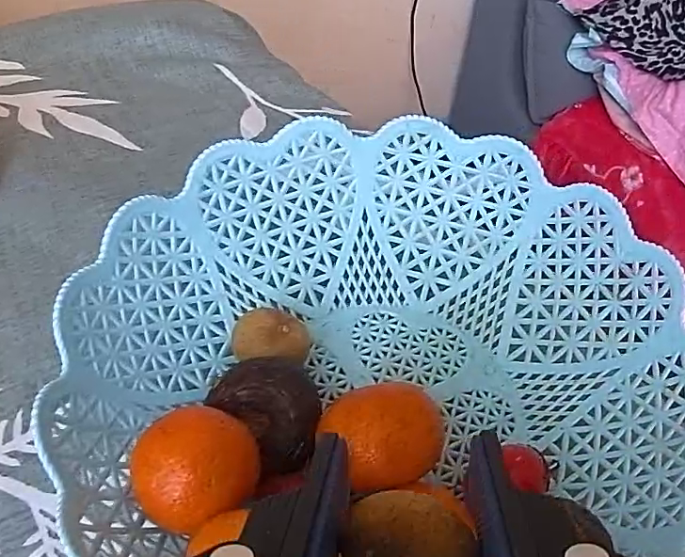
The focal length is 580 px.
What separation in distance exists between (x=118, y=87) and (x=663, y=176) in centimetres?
113.3

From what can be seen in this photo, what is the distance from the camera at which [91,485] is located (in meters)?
0.14

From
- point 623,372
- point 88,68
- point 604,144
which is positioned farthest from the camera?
point 604,144

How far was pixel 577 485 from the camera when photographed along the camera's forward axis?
176 millimetres

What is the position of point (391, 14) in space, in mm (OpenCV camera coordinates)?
(106, -637, 1295)

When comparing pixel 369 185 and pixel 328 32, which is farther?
pixel 328 32

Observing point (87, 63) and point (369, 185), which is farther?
point (87, 63)

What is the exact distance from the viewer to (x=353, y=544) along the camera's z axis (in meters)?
0.11

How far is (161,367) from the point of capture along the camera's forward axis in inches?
7.74

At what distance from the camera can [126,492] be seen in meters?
0.15

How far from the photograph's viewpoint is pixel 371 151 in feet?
0.77

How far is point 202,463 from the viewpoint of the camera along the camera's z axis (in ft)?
0.48

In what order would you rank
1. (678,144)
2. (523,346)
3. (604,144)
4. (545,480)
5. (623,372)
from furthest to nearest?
(604,144)
(678,144)
(523,346)
(623,372)
(545,480)

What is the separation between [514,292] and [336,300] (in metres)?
0.07

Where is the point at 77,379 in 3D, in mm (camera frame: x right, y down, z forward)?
(-83, 30, 165)

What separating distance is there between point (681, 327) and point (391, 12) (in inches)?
50.99

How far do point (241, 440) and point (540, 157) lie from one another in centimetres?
131.3

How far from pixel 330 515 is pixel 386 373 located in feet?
0.40

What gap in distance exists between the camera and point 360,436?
0.536 feet

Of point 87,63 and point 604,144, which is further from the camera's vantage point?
point 604,144

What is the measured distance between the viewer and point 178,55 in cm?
39.7

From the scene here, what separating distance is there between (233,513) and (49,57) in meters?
0.38

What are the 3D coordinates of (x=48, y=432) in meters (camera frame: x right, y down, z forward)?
(-0.083, 0.042, 0.144)
